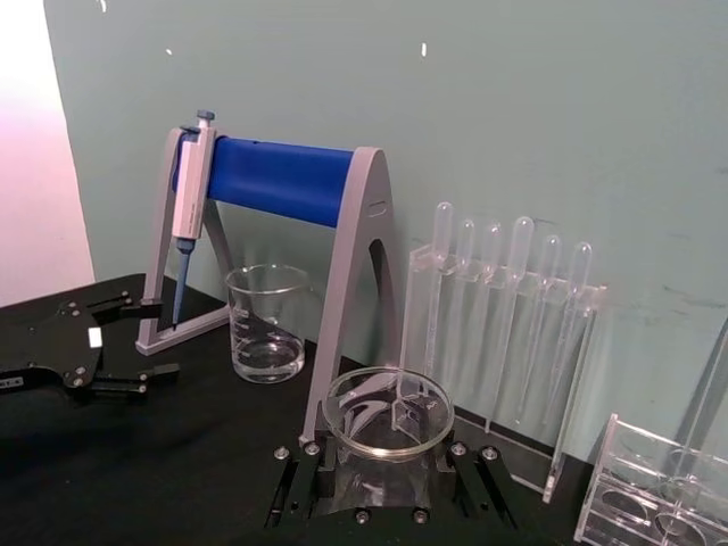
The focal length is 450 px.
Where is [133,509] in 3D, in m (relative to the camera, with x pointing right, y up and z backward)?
(-0.180, -0.187, -0.352)

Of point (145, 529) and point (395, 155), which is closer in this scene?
point (145, 529)

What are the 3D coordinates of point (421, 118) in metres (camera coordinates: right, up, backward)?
(0.059, 0.150, -0.434)

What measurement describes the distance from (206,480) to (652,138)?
17.56 inches

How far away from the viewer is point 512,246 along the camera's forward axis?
35.1 cm

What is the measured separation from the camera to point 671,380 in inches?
14.20

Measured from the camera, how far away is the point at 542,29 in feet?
1.147

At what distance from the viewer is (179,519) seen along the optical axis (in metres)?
0.345

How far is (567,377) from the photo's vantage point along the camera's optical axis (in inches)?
16.13

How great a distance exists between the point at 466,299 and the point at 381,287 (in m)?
0.087

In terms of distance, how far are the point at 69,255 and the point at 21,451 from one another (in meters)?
0.691

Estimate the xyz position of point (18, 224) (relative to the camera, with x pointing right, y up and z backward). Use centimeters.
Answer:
(-68.3, 9.7, -88.5)

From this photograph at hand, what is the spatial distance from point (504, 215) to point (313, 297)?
287 millimetres

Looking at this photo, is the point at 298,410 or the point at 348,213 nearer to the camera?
the point at 348,213

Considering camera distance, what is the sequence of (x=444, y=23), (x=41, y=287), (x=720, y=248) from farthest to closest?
(x=41, y=287) > (x=444, y=23) > (x=720, y=248)

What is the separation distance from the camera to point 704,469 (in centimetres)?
35.6

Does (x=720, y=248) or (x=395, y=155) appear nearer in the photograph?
(x=720, y=248)

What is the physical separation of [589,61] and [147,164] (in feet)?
2.249

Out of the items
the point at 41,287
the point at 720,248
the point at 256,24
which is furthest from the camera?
the point at 41,287

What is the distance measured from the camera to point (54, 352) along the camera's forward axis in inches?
12.80

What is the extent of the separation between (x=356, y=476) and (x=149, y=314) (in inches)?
12.50

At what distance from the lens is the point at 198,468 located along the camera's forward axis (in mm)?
394

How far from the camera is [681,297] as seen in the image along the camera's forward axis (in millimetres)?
340
